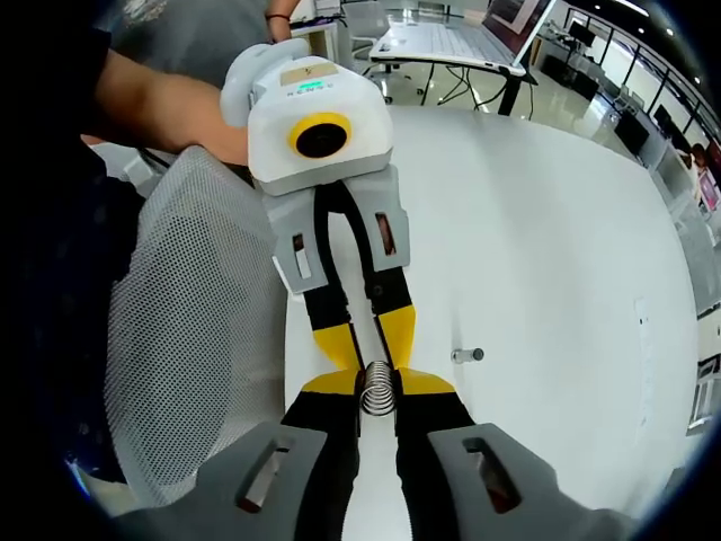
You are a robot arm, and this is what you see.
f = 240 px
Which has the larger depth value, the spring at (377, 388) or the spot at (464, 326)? The spot at (464, 326)
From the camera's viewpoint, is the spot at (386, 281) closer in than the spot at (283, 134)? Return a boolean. False
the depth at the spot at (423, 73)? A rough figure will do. 185 cm
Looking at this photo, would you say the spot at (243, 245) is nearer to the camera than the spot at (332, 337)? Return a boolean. False
